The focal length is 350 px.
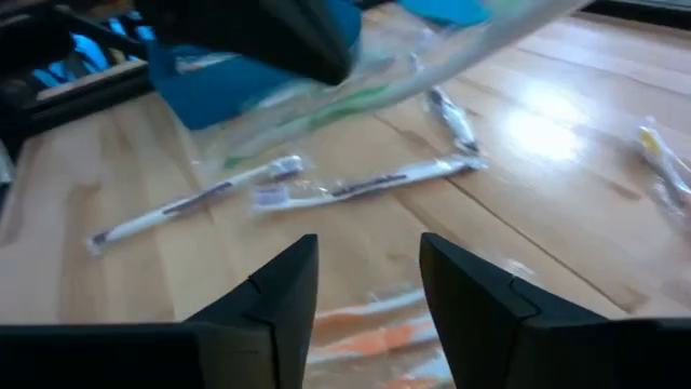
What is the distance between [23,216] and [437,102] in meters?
0.426

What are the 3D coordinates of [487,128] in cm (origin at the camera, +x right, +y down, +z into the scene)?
(13.1, -5.8, 32.1)

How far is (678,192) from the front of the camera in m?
0.234

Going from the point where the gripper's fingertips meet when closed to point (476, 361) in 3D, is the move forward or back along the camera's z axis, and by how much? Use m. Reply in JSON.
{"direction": "back", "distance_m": 0.035}

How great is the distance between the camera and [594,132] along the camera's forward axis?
0.292 m

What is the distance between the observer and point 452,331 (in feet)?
0.277

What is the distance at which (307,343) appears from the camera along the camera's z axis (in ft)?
0.289

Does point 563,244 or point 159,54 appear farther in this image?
point 159,54

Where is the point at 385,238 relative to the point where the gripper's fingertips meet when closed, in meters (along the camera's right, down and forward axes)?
(0.019, 0.014, 0.141)

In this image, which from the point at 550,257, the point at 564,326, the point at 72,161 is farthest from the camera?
the point at 72,161

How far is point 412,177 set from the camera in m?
0.279

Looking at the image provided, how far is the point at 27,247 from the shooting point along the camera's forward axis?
1.006 feet

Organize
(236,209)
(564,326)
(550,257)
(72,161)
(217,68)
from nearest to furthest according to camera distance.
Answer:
(564,326), (550,257), (236,209), (217,68), (72,161)

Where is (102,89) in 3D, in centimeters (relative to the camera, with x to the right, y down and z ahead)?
(-35.5, -15.1, 51.3)

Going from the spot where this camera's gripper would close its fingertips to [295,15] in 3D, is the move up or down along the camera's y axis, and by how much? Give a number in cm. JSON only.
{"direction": "up", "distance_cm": 7.8}

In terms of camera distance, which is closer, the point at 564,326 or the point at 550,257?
the point at 564,326

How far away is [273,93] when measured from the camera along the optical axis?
1.371 feet

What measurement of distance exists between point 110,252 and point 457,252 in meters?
0.296

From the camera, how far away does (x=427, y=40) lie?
472 millimetres

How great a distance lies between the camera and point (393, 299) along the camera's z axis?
21.4 centimetres

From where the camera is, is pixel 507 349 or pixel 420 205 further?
pixel 420 205

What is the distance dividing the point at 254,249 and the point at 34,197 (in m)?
0.280

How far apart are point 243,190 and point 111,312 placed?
0.132m

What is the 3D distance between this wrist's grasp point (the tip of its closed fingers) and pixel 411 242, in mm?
140

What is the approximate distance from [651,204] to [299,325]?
0.265 m

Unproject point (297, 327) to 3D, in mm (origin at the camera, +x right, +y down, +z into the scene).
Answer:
(-10, 30, 77)

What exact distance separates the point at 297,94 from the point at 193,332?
41.0cm
